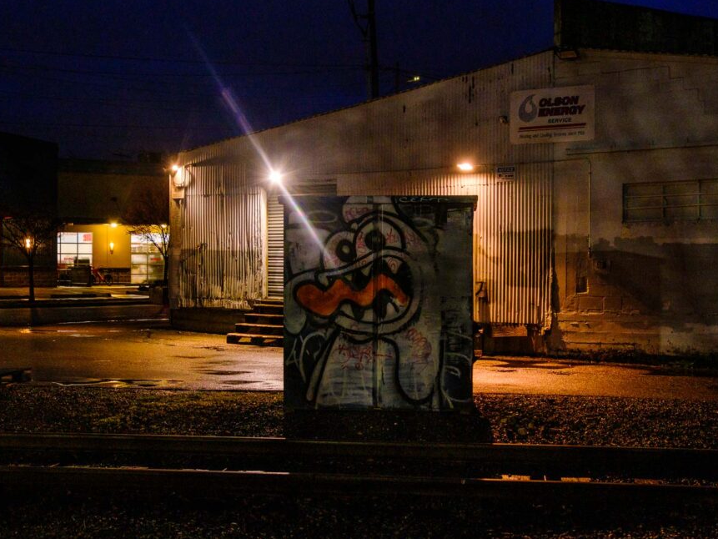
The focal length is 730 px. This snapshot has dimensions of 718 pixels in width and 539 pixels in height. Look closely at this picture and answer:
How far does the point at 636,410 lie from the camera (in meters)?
9.33

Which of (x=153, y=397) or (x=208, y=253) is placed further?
(x=208, y=253)

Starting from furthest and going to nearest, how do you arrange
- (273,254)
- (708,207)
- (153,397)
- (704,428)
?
(273,254) > (708,207) > (153,397) > (704,428)

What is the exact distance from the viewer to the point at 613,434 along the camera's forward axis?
8.21 meters

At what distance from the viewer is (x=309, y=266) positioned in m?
8.79

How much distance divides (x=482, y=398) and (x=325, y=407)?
2.50 metres

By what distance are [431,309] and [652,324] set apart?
23.4 feet

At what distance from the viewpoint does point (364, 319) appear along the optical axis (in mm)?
8660

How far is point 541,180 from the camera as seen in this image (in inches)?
586

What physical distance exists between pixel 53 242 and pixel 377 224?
4012cm

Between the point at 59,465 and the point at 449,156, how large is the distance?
1104 centimetres

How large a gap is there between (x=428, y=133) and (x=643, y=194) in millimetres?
4803

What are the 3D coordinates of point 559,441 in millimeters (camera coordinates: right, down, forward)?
(2169, 1858, 7895)

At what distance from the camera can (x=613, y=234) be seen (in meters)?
14.2

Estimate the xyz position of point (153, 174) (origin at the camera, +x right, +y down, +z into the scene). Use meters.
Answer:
(-15.06, -6.92, 53.93)

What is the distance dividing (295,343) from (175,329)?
42.5 feet

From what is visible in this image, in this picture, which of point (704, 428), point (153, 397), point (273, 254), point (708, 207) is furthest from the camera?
point (273, 254)

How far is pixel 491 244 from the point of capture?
50.8 feet

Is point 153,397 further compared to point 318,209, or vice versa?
point 153,397

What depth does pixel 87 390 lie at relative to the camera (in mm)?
11057

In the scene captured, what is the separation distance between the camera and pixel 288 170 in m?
18.6

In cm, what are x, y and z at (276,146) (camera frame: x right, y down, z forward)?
(-211, -314, 1883)

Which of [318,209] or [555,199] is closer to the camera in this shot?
[318,209]
